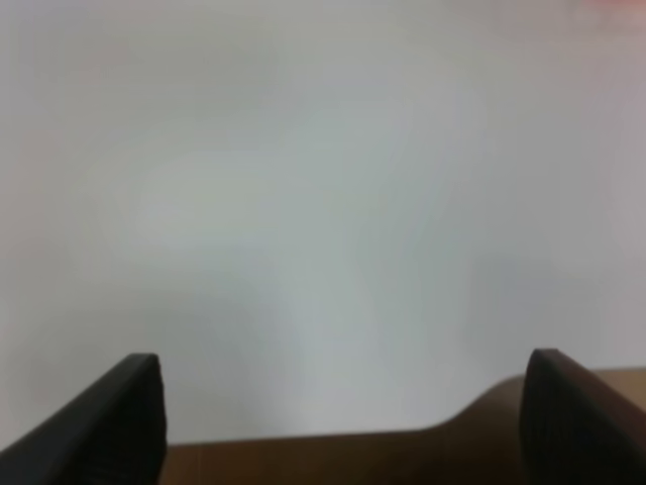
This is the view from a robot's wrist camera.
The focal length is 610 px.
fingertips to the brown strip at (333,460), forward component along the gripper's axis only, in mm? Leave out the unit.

143

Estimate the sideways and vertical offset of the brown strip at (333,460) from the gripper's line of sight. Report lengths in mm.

left 0 and down 146

